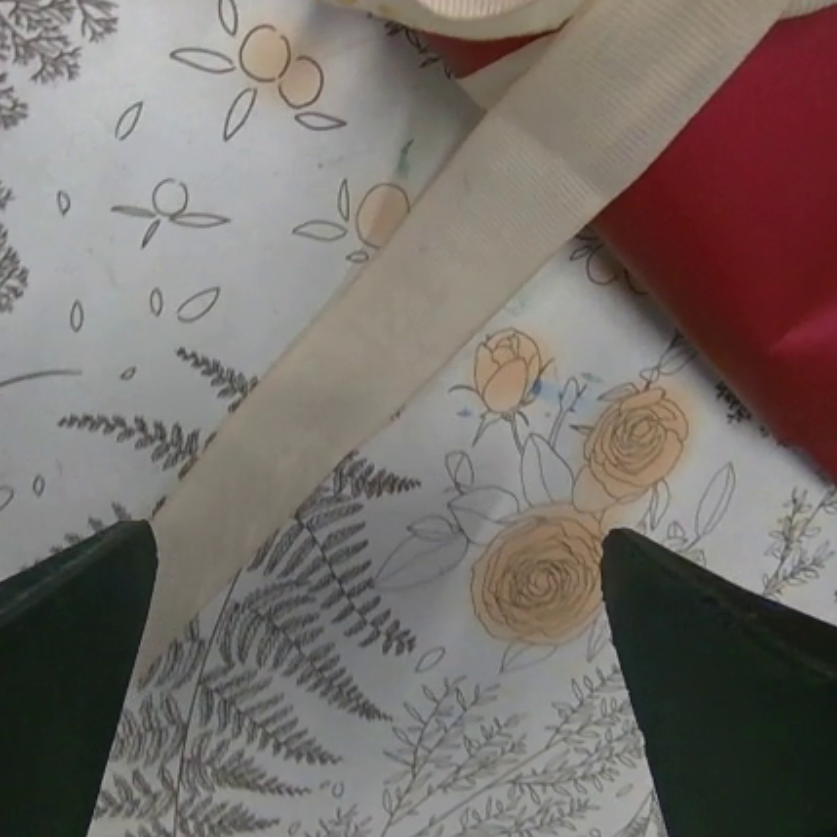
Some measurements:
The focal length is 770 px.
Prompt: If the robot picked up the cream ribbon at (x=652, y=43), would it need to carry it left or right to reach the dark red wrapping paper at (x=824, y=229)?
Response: right

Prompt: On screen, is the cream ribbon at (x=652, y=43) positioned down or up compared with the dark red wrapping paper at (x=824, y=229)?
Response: up

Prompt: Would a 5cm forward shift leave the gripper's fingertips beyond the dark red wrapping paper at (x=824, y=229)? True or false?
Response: true

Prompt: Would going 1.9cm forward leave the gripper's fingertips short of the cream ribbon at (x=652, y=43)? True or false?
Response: true

